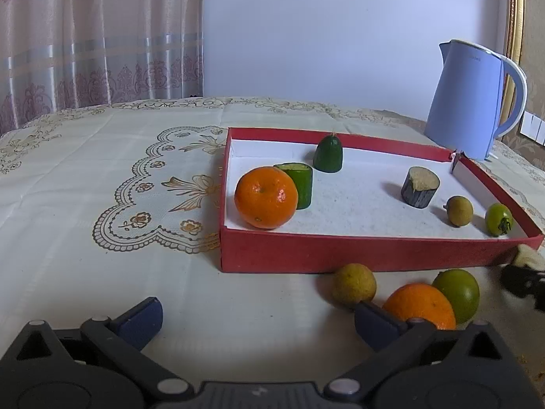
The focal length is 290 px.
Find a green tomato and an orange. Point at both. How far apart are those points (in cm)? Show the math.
Green tomato: pixel (499, 221), depth: about 22.0 cm
Orange: pixel (266, 194), depth: about 19.4 cm
Gap across the image: about 23.6 cm
Depth gap = 22.0 - 19.4 = 2.6 cm
Distance = sqrt(gap across the image^2 + depth gap^2) = sqrt(23.6^2 + 2.6^2) = 23.7 cm
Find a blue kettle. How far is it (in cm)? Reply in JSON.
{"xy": [464, 114], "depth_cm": 41.9}
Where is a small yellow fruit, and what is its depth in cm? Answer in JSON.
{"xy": [353, 281], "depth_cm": 15.3}
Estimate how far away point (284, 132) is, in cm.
30.7
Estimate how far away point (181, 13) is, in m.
0.949
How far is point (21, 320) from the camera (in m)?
0.127
